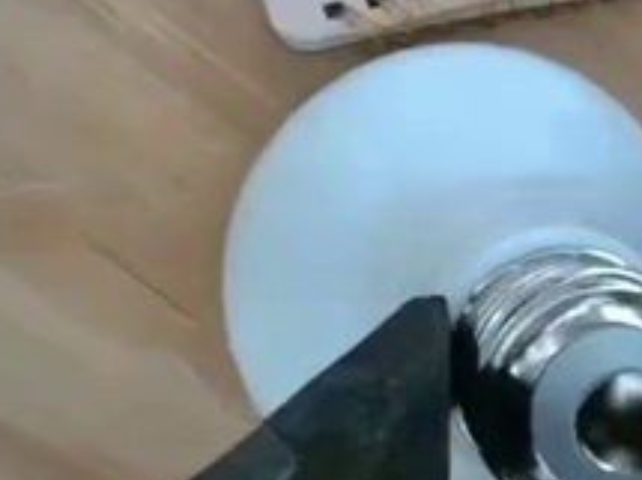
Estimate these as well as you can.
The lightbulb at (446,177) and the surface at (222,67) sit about 6.3 cm from each other.
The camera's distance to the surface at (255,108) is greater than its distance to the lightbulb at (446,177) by 4.8 cm.
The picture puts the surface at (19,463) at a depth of 19.5 cm.
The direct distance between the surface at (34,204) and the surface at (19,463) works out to 4.9 cm.
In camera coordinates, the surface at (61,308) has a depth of 19.0 cm.
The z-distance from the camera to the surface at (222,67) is 18.7 cm.
